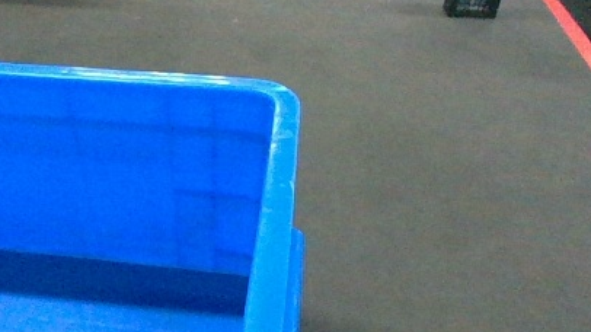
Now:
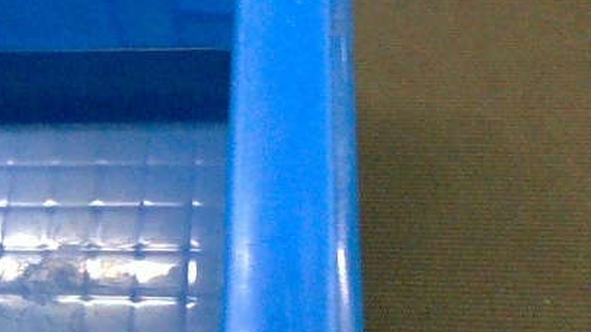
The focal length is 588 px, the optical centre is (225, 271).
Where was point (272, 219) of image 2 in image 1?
[258, 307]
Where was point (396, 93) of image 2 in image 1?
[347, 314]
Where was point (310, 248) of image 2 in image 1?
[271, 317]
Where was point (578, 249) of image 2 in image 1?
out of view
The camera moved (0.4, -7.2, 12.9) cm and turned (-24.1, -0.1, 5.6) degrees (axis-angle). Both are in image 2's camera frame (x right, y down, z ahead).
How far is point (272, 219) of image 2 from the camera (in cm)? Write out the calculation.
In image 1: (258, 307)
Lens distortion: small
Corrected for the turn = (258, 307) rotated by (24.1, 0.1, -5.6) degrees = (252, 47)
Shift in y = 47 - 219 = -172 px
Pixels from centre = 47 - 271 = -224 px
Depth = (focal length · move down - pixels from centre · move ahead) / shift = (588 · (-7.2) - (-224) · 12.9) / (-172) = (-4233.6 - (-2889.6)) / (-172) = -1344 / (-172) = 7.8 cm
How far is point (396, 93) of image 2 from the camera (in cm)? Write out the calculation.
In image 1: (347, 314)
Lens distortion: small
Corrected for the turn = (347, 314) rotated by (24.1, 0.1, -5.6) degrees = (347, 45)
Shift in x = 347 - 396 = -49 px
Pixels from centre = 347 - 225 = 122 px
Depth = (focal length · move right - pixels from centre · move ahead) / shift = (588 · 0.4 - 122 · 12.9) / (-49) = (235.2 - 1573.8) / (-49) = -1338.6 / (-49) = 27.3 cm
